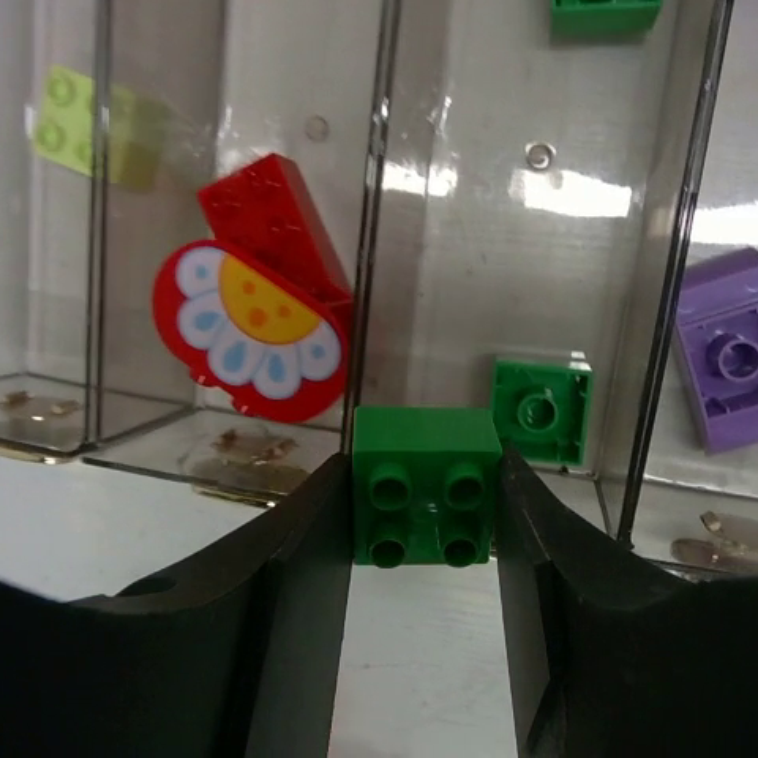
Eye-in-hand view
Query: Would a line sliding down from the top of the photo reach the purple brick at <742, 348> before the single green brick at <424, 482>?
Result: yes
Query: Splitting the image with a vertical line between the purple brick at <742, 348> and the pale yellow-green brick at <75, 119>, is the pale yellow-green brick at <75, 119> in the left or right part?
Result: left
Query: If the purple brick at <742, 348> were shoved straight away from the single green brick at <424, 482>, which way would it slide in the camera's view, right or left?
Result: right
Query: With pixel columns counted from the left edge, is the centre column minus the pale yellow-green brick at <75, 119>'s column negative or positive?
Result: positive
